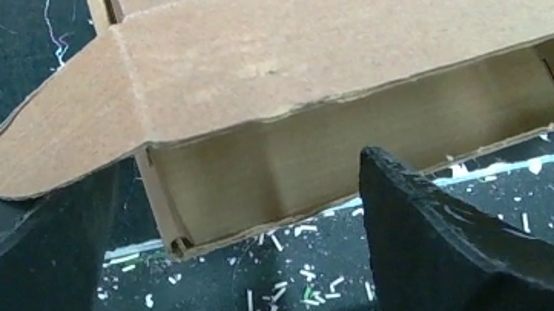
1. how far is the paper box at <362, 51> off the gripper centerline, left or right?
Right 0.02 m.
